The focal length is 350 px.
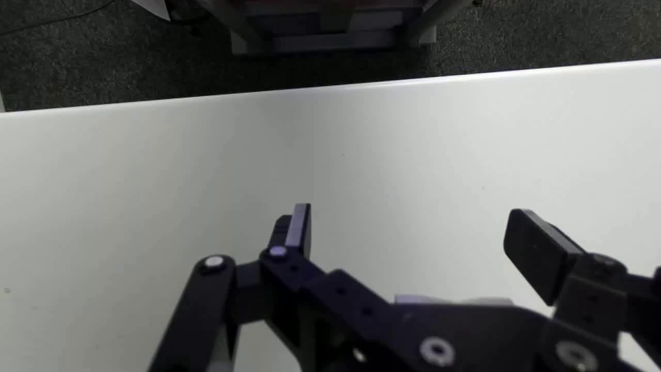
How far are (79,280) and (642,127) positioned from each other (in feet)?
1.574

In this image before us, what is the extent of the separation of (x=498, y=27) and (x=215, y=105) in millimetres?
1020

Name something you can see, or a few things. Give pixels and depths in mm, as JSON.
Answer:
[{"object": "counter", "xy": [155, 171], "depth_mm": 274}]

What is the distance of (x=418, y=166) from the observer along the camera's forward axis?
0.936ft

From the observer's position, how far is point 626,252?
0.998ft

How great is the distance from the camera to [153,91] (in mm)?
1029

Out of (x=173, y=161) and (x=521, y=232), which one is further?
(x=173, y=161)

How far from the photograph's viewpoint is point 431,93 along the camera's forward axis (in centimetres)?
28.2

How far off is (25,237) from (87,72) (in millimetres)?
937

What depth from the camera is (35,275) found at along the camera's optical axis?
0.939 feet

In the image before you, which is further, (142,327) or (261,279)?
(142,327)

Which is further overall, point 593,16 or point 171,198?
point 593,16

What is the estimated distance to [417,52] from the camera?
1023 millimetres

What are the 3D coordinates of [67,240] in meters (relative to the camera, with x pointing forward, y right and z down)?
(0.281, -0.204, 0.044)

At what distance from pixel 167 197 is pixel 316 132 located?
0.128 meters

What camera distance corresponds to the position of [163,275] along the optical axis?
288 millimetres

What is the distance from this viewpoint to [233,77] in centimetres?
102.6

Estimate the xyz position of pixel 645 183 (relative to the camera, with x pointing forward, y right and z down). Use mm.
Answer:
(298, 269, -2)
